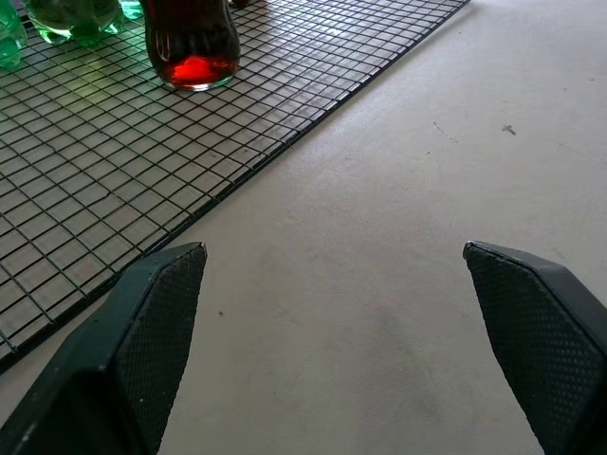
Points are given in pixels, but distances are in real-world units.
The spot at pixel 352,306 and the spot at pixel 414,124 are 11.5 cm apart.
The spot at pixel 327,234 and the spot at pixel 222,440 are 8.1 cm apart.
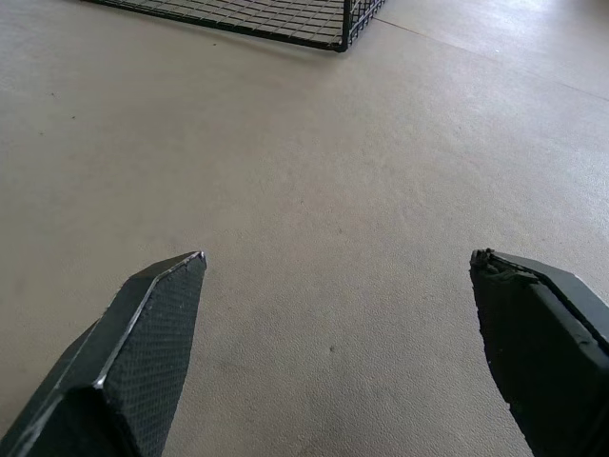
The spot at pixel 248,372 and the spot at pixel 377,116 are 13.5 cm apart.
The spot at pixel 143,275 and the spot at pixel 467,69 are 22.3 cm apart.
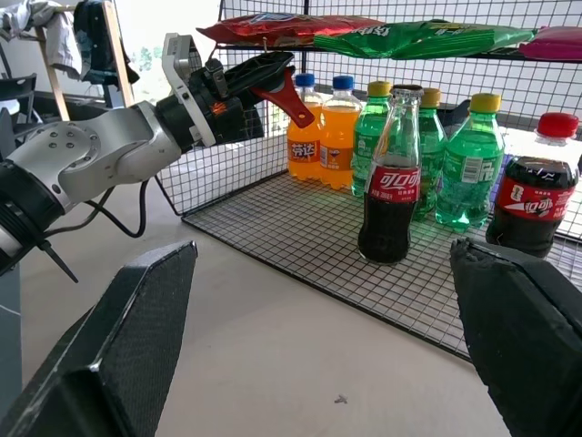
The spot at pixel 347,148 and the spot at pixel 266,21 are 19.5 cm apart.
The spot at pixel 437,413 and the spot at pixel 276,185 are 38.3 cm apart.
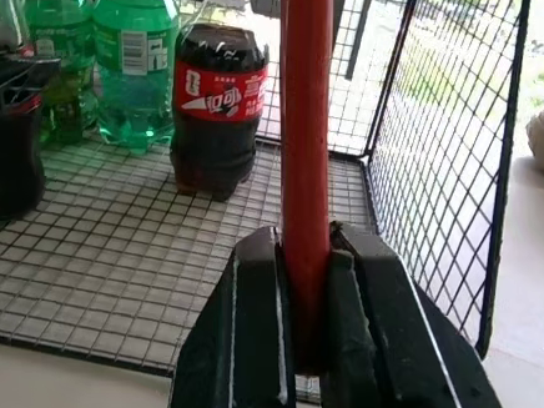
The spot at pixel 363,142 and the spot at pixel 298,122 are 37.2 cm apart.
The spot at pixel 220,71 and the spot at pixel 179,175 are 8.0 cm apart.
